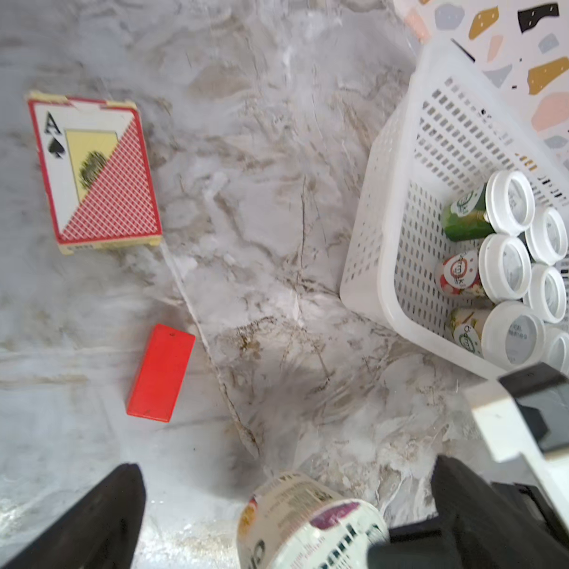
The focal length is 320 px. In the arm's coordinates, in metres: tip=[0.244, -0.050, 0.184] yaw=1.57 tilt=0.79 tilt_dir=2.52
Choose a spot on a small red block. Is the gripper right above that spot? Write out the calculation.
Small red block: pixel (160, 378)
Spot straight below the gripper: (175, 399)
Gap right in the image ≈ -0.016 m
Gap up in the image ≈ 0.018 m
Image right, in the arm's axes = (cos(yaw), sin(yaw)) = (cos(1.57), sin(1.57)) = (0.001, 1.000)
Image up, in the arm's axes = (-sin(yaw), cos(yaw)) = (-1.000, 0.001)
Move = gap right * image right + gap up * image up = -0.016 * (0.001, 1.000) + 0.018 * (-1.000, 0.001) = (-0.018, -0.016) m
Goal = tip + move = (0.244, -0.050) + (-0.018, -0.016) = (0.226, -0.066) m
Length of the move = sqrt((-0.018)^2 + (-0.016)^2) = 0.024 m
Lined up (within 0.02 m)? 0.024 >= 0.02, so no
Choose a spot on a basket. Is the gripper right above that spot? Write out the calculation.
Basket: pixel (454, 135)
Spot straight below the gripper: (175, 399)
Gap right in the image ≈ 0.251 m
Gap up in the image ≈ 0.239 m
Image right, in the arm's axes = (cos(yaw), sin(yaw)) = (cos(1.57), sin(1.57)) = (0.001, 1.000)
Image up, in the arm's axes = (-sin(yaw), cos(yaw)) = (-1.000, 0.001)
Move = gap right * image right + gap up * image up = 0.251 * (0.001, 1.000) + 0.239 * (-1.000, 0.001) = (-0.239, 0.251) m
Goal = tip + move = (0.244, -0.050) + (-0.239, 0.251) = (0.005, 0.201) m
Length of the move = sqrt((-0.239)^2 + 0.251^2) = 0.347 m
Lined up (within 0.02 m)? 0.347 >= 0.02, so no
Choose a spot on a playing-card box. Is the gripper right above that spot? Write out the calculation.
Playing-card box: pixel (96, 174)
Spot straight below the gripper: (175, 399)
Gap right in the image ≈ -0.061 m
Gap up in the image ≈ 0.144 m
Image right, in the arm's axes = (cos(yaw), sin(yaw)) = (cos(1.57), sin(1.57)) = (0.001, 1.000)
Image up, in the arm's axes = (-sin(yaw), cos(yaw)) = (-1.000, 0.001)
Move = gap right * image right + gap up * image up = -0.061 * (0.001, 1.000) + 0.144 * (-1.000, 0.001) = (-0.144, -0.061) m
Goal = tip + move = (0.244, -0.050) + (-0.144, -0.061) = (0.100, -0.111) m
Length of the move = sqrt((-0.144)^2 + (-0.061)^2) = 0.156 m
Lined up (within 0.02 m)? 0.156 >= 0.02, so no
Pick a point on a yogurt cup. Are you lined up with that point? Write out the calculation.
Yogurt cup: pixel (495, 208)
Spot straight below the gripper: (175, 399)
Gap right in the image ≈ 0.300 m
Gap up in the image ≈ 0.171 m
Image right, in the arm's axes = (cos(yaw), sin(yaw)) = (cos(1.57), sin(1.57)) = (0.001, 1.000)
Image up, in the arm's axes = (-sin(yaw), cos(yaw)) = (-1.000, 0.001)
Move = gap right * image right + gap up * image up = 0.300 * (0.001, 1.000) + 0.171 * (-1.000, 0.001) = (-0.171, 0.300) m
Goal = tip + move = (0.244, -0.050) + (-0.171, 0.300) = (0.073, 0.250) m
Length of the move = sqrt((-0.171)^2 + 0.300^2) = 0.345 m
Lined up (within 0.02 m)? 0.345 >= 0.02, so no
